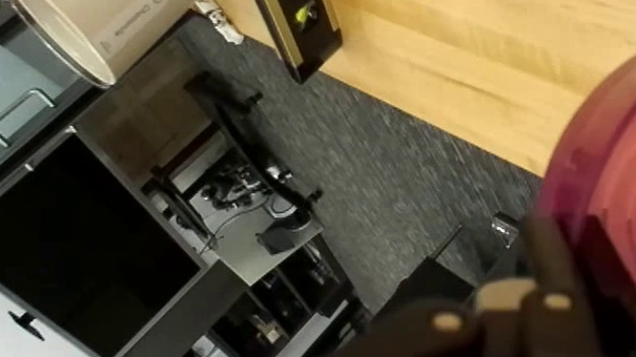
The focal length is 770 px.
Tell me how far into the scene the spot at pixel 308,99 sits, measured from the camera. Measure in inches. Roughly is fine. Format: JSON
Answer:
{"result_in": 159}
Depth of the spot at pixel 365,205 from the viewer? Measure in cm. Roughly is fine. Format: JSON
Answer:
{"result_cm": 471}
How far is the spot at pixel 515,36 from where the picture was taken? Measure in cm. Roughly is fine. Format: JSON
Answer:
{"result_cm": 38}
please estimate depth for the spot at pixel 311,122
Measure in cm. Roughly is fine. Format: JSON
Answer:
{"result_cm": 428}
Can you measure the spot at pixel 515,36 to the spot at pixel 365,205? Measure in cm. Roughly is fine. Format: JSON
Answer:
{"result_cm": 434}
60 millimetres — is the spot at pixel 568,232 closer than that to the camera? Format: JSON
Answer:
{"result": false}
